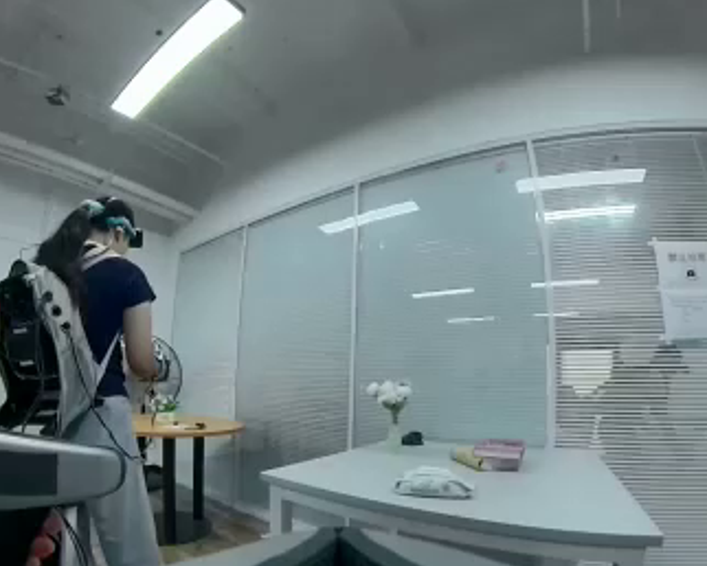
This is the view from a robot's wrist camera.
The spot at (135,102) or the wet wipes pack seen at (433,488), which one's closer? Return JSON.
Answer:
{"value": "wet wipes pack seen at (433,488)"}
is the spot at (429,406) more distant from the lens than the spot at (431,457)
Return JSON.
Answer:
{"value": true}
Depth reading at the spot at (108,150), in m? Return JSON.
Answer:
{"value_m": 3.00}
Looking at this photo, what's the depth of the spot at (541,117), in m? Return JSON.
Answer:
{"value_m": 1.83}
What's the additional depth of the spot at (174,187) compared with the spot at (398,178), in m? Return JSON.
Answer:
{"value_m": 1.38}
How distant is the wet wipes pack seen at (433,488) from the spot at (135,102), in m? Return JSON.
Answer:
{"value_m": 2.92}
Can you measure the spot at (541,117) to the spot at (398,178), in m? Return JSON.
Answer:
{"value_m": 0.95}
For the log: distance between the spot at (174,187) and the spot at (108,150), in m? Return JSON.
Answer:
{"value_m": 0.82}
